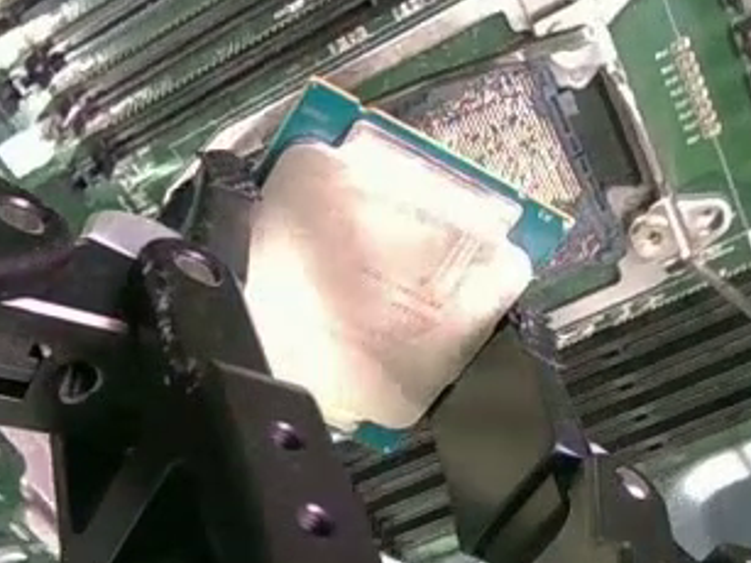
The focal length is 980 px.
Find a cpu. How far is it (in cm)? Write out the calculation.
Location: (390, 248)
Endpoints: (254, 206), (483, 339)
Span in the image = √((483 − 254)² + (339 − 206)²) = 265 px
True span ≈ 4.1 cm
Distance from the camera = focal length × true span ÷ span in the image = 980 × 4.1 ÷ 265 = 15.2 cm
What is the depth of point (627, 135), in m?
0.191
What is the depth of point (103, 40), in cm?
18.2
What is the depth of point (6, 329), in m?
0.099
